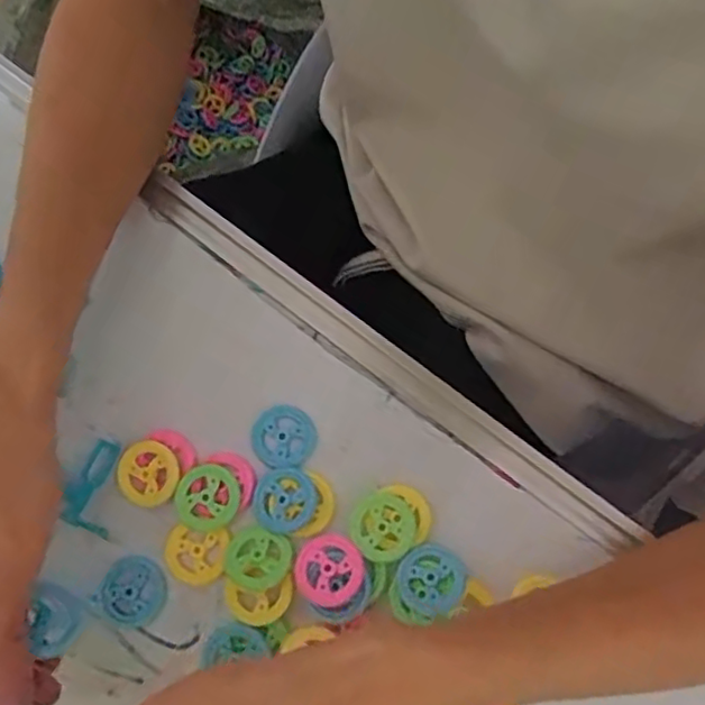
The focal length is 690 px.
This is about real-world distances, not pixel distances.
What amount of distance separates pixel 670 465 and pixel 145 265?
1.410ft

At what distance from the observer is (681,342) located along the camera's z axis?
0.38 m

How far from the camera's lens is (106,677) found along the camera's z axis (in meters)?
0.30

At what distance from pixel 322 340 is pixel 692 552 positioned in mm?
184

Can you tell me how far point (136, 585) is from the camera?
31.3 cm

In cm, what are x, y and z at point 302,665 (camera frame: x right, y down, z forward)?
(-1.6, 10.1, 22.2)

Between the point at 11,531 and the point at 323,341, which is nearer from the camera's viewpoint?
the point at 11,531

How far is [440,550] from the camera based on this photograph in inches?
12.07

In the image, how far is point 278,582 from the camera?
30.3cm

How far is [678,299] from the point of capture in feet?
1.22

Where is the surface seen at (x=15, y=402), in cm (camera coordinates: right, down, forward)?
(-12.2, 1.8, 25.0)

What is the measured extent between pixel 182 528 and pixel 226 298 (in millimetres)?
116

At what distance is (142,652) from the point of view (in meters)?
0.31

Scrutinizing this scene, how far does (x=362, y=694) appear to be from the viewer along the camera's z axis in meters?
0.22

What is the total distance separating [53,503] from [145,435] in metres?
0.08

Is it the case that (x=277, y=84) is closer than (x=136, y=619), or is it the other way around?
(x=136, y=619)

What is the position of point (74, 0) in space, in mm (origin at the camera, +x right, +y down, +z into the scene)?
(-135, -171, 336)

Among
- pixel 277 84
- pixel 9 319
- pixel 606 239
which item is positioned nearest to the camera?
pixel 9 319

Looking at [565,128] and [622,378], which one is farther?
[622,378]

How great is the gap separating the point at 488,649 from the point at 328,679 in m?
0.05

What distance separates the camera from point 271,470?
0.32 meters

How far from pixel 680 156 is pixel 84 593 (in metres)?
0.33

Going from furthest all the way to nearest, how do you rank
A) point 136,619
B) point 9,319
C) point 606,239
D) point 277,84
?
point 277,84 > point 606,239 > point 136,619 > point 9,319
